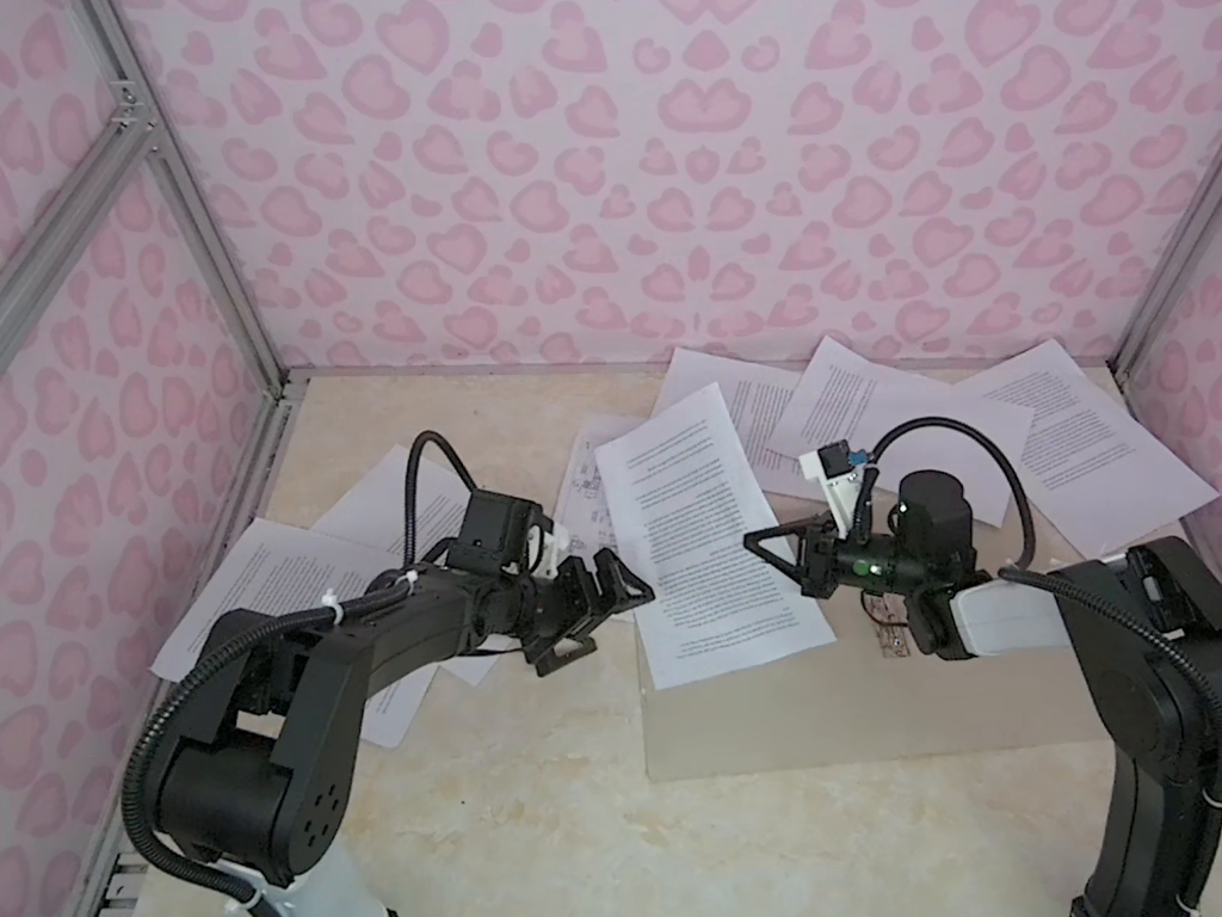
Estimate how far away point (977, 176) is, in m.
1.048
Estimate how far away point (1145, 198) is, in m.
1.076
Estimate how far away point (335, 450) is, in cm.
117.1
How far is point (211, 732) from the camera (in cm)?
48.6
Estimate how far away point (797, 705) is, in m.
0.934
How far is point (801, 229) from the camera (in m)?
1.107
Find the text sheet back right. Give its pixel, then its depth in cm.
(1099, 474), 111.4 cm
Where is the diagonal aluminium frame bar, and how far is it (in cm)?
(76, 194), 84.2 cm
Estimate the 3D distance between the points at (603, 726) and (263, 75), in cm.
77.3
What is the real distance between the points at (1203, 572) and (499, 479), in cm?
77.4
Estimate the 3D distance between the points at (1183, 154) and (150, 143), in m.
1.140
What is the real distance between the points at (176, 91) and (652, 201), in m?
0.531
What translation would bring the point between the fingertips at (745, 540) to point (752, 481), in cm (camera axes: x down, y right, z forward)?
-6.2, 0.5, -1.8
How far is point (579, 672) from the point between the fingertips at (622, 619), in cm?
7.6
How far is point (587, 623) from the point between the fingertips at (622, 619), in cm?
9.9
